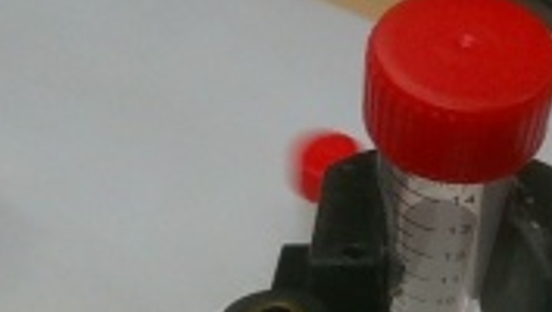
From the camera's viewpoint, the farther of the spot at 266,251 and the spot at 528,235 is the spot at 266,251.
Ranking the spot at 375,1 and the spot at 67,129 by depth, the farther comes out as the spot at 375,1.
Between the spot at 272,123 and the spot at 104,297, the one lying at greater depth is the spot at 272,123.
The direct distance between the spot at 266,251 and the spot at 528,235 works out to 26 cm.
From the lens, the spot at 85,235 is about 34 cm away.
